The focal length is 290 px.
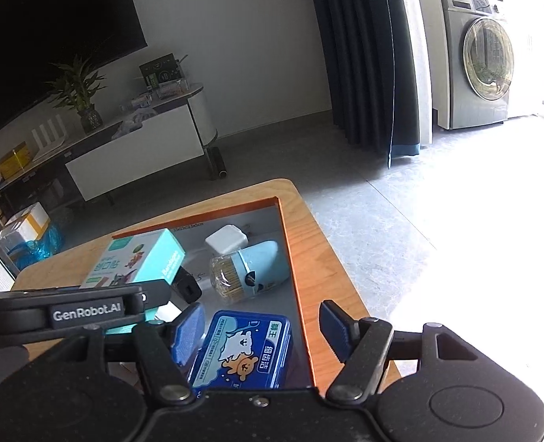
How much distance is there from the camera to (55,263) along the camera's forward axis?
0.429 meters

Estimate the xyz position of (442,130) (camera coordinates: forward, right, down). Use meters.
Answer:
(1.370, 0.930, -0.505)

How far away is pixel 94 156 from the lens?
103.7 cm

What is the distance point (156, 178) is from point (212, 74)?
2.072 ft

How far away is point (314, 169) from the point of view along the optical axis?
4.107ft

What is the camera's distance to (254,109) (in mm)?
1545

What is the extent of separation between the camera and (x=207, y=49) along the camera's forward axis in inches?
50.98

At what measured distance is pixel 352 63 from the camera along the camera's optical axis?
111.4 centimetres

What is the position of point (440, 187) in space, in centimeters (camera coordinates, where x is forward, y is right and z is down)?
(99.9, 64.3, -13.6)

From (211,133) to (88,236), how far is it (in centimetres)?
77.0

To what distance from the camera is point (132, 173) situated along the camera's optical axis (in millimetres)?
1139

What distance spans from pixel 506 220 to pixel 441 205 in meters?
0.262

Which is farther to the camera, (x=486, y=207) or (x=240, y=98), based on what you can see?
(x=240, y=98)

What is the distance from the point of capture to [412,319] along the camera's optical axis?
2.075 ft

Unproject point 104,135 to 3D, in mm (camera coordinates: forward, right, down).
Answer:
(1105, -723, -385)

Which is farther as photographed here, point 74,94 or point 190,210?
point 74,94

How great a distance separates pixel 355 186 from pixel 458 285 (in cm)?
55.1

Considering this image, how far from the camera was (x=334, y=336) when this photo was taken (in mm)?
103

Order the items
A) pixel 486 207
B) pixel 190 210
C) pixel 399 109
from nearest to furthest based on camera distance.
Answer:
pixel 190 210, pixel 486 207, pixel 399 109

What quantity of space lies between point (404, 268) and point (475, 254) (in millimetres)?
249

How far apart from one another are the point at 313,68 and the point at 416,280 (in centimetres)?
124.5

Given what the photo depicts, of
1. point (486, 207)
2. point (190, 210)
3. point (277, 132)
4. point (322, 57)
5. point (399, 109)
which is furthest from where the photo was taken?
point (277, 132)

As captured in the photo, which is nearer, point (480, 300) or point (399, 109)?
point (480, 300)
